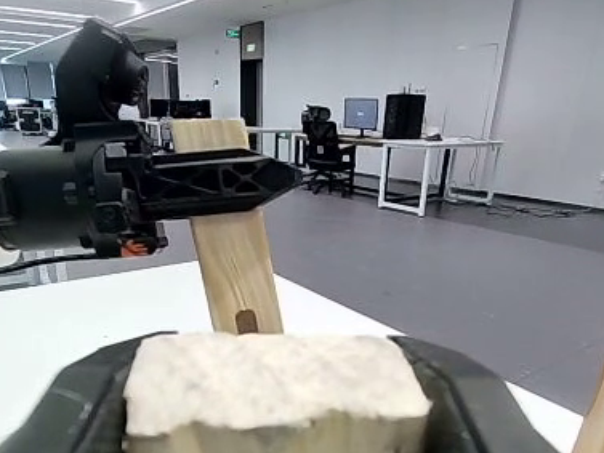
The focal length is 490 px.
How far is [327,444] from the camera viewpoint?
0.209ft

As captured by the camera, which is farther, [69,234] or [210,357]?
[69,234]

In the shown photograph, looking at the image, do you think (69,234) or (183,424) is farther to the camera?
(69,234)

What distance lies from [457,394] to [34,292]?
760 millimetres

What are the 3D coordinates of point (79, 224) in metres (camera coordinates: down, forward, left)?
(0.000, 0.223, 0.102)

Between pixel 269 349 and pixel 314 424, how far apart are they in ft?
0.06

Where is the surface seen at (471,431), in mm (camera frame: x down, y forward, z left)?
(27, 61, -22)

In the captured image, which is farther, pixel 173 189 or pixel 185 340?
pixel 173 189

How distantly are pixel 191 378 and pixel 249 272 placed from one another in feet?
0.47

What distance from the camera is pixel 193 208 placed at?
21.1 cm

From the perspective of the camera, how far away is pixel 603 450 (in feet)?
0.63

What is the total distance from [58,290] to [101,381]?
0.73m

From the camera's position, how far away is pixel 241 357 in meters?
0.07

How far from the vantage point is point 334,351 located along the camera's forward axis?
78 mm

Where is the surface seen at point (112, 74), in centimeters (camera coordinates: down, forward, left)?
(-6.8, 23.4, 8.6)

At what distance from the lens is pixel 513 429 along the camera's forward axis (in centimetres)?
6.1

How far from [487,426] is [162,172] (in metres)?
0.18

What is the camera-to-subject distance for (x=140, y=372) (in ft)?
0.24

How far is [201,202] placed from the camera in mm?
210

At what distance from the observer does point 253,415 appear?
0.207ft

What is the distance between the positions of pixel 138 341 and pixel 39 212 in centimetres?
16.8
